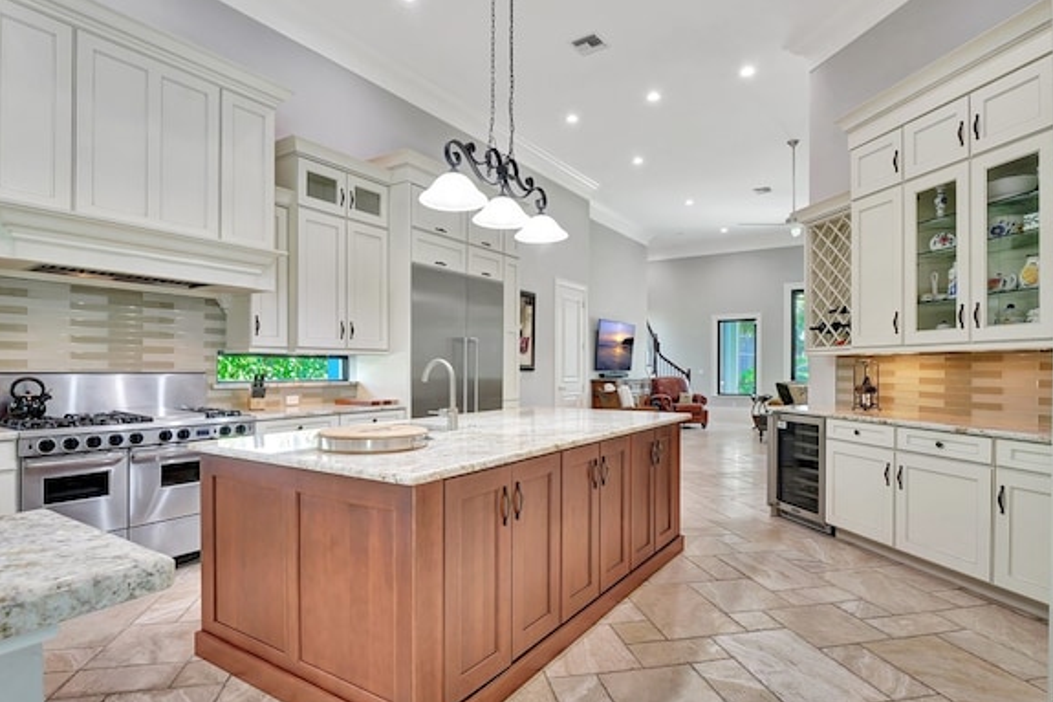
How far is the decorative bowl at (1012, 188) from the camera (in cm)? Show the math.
Endpoints: (987, 191), (1037, 180)
Physical size ≈ 26.7 cm
Size in the image = √((1037 − 987)² + (191 − 180)²) = 51 px
Focal length ≈ 580 px
Depth = focal length × physical size / size in the image = 580 × 26.7 / 51 = 303.6 cm
